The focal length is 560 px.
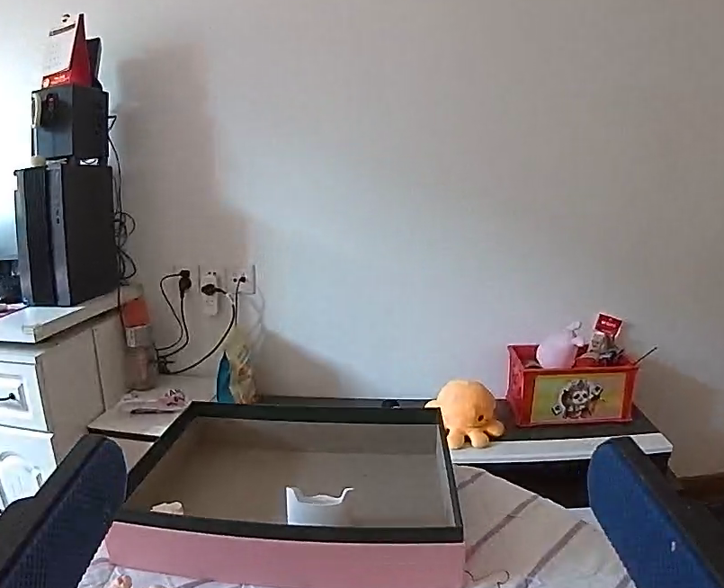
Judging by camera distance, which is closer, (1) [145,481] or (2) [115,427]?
(1) [145,481]

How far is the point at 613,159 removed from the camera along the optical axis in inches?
57.10

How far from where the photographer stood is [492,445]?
128.8 cm

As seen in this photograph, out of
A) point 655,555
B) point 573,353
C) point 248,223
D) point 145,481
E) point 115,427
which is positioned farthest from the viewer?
point 248,223

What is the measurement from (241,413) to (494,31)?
1305 millimetres

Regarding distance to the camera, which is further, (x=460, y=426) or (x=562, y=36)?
(x=562, y=36)

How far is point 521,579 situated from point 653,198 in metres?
1.401

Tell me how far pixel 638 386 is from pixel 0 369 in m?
1.761

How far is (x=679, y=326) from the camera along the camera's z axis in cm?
151.1

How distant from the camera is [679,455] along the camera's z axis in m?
1.579

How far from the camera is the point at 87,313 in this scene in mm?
1302

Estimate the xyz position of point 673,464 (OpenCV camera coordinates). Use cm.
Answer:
(104.1, 57.3, 158.6)

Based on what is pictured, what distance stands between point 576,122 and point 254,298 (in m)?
1.053

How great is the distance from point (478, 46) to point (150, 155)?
101.0 cm

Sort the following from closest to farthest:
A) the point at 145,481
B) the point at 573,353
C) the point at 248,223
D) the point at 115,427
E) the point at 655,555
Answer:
the point at 655,555
the point at 145,481
the point at 115,427
the point at 573,353
the point at 248,223

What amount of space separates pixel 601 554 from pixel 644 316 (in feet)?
4.278

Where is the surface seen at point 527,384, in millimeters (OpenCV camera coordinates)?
(421, 231, 1358)

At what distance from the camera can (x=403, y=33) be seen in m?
1.441

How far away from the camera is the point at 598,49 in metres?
1.403

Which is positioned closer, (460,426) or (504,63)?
(460,426)

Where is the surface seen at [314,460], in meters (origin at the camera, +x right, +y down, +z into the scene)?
(-0.051, 0.180, 0.581)

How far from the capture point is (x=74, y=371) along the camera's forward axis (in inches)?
48.83

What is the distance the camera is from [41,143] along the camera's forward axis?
4.137 feet
